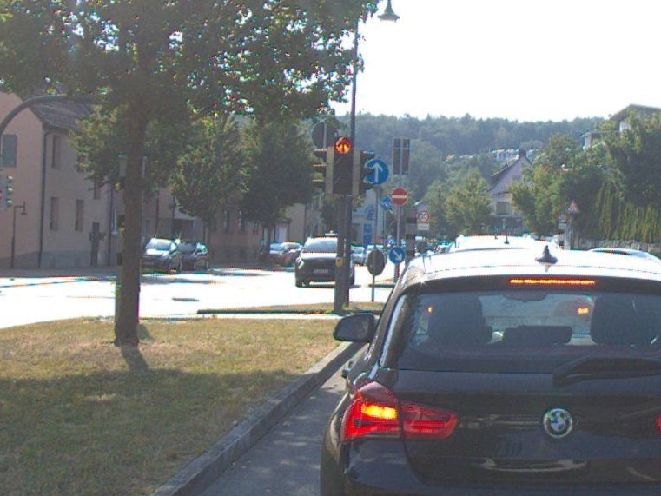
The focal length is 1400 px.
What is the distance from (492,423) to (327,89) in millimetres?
12974

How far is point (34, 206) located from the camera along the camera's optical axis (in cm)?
6268

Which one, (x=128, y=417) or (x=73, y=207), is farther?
(x=73, y=207)

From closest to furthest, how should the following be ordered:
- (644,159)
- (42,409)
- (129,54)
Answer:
(42,409), (129,54), (644,159)

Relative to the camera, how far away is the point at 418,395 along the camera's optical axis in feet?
16.2

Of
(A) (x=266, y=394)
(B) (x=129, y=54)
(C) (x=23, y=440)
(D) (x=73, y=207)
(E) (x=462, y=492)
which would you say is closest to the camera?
(E) (x=462, y=492)

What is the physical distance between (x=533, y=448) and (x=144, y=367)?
10.9 m

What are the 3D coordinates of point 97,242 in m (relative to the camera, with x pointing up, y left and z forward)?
(0.26, 11.32, 70.61)

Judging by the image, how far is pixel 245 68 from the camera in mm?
16630

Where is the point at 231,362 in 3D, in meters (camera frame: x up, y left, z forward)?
(-1.23, 1.10, 16.08)

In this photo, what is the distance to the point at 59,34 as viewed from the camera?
15734 mm

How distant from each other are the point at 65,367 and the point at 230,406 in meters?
4.06

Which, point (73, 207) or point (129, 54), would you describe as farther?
point (73, 207)

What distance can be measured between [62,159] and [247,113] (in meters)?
48.5

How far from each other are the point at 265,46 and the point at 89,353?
13.1 ft

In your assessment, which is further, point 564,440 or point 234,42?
point 234,42

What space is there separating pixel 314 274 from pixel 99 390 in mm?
35216

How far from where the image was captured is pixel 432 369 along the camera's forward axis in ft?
16.5

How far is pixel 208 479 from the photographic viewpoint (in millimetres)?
8487

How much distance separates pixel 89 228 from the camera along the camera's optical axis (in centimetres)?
6883

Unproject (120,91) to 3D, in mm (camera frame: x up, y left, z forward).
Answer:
(1655, 2313, 15946)

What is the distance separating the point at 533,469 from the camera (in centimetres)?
481

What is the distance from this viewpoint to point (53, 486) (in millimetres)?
7918
